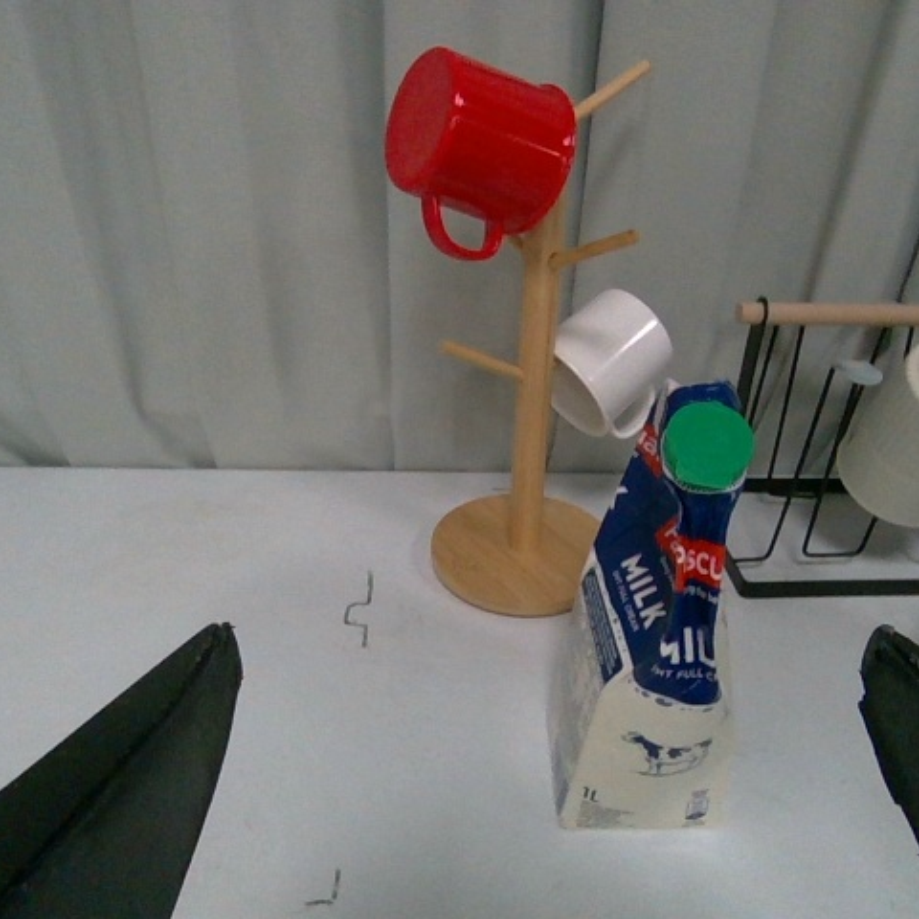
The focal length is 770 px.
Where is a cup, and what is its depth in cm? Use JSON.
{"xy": [481, 142], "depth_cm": 34.7}
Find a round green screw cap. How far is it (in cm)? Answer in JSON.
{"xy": [707, 439], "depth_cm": 26.7}
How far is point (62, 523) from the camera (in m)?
0.56
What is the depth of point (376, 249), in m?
0.51
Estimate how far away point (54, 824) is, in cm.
6.5
